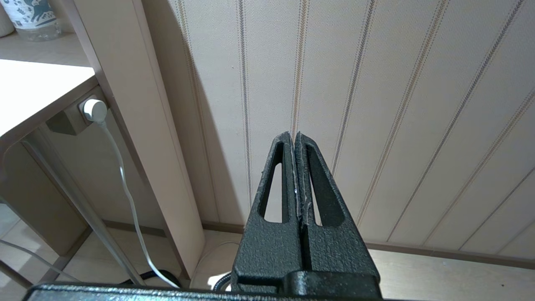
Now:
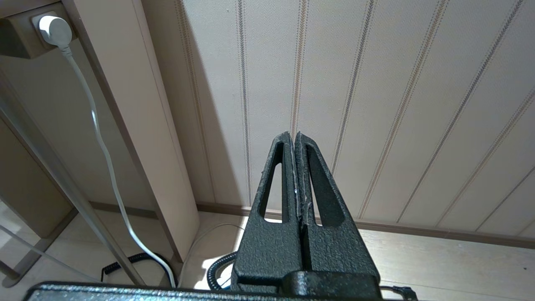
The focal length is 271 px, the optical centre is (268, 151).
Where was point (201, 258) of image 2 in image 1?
[207, 275]
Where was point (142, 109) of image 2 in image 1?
[158, 153]
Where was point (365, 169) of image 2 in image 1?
[357, 197]
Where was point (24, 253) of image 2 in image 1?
[43, 271]
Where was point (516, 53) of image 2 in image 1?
[482, 109]
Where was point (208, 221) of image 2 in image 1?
[212, 240]
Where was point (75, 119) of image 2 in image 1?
[94, 153]
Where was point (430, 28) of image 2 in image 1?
[409, 87]
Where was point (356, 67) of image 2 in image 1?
[347, 115]
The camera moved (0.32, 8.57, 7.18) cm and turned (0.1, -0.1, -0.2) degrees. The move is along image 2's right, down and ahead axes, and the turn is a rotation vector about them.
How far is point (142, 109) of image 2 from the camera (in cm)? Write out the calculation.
Match in image 1: (158, 153)
Lens distortion: small
Without the rotation = (158, 153) rotated by (-0.1, 0.1, 0.2) degrees = (159, 153)
Parallax in y = 153 - 109 = 44 px
Pixels from centre = 153 - 151 = 2 px
Depth = (focal length * move down - pixels from centre * move ahead) / parallax = (271 * 8.57 - 2 * 7.18) / 44 = (2322.47 - 14.36) / 44 = 2308.11 / 44 = 52.5 cm
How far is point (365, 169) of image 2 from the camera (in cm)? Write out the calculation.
Match in image 1: (357, 197)
Lens distortion: small
Without the rotation = (357, 197) rotated by (-0.1, 0.1, 0.2) degrees = (357, 198)
Parallax in y = 198 - 169 = 29 px
Pixels from centre = 198 - 151 = 47 px
Depth = (focal length * move down - pixels from centre * move ahead) / parallax = (271 * 8.57 - 47 * 7.18) / 29 = (2322.47 - 337.46) / 29 = 1985.01 / 29 = 68.4 cm
